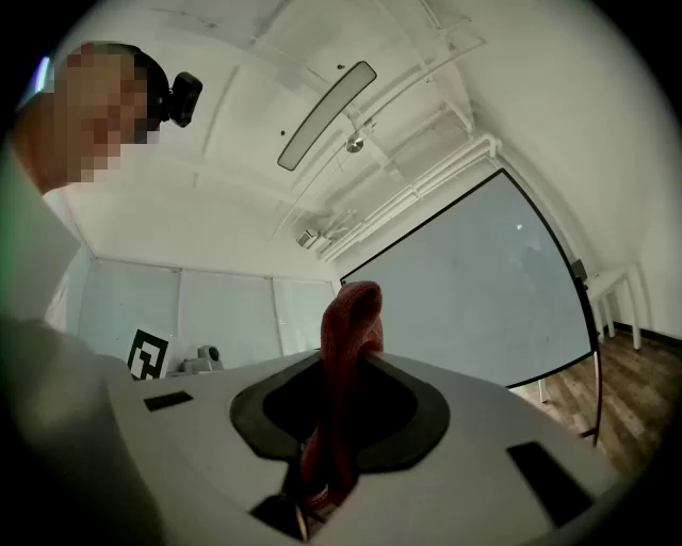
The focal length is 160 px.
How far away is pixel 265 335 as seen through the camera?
191.3 cm

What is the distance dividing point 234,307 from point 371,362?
223.7 cm

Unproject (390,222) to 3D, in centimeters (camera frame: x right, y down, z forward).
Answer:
(85.3, -86.9, 271.6)

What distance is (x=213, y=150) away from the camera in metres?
1.527

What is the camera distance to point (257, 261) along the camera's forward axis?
2.281m

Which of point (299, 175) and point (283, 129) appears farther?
point (299, 175)

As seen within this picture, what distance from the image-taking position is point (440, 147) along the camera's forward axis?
203.2 centimetres

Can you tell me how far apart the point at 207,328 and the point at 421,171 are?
12.602ft

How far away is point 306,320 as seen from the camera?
2.416 meters

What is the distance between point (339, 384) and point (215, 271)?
7.807 feet

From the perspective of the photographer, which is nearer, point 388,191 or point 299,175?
point 299,175

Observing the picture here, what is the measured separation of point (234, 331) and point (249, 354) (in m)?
0.338

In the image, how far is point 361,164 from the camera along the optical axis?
2.466 metres

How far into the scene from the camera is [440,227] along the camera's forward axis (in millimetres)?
738

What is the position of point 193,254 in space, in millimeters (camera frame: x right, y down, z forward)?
(-1940, -223, 1649)

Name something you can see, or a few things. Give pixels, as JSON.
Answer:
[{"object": "red cloth", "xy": [348, 325]}]

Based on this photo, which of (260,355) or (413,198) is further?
(413,198)

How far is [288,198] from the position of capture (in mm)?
2658
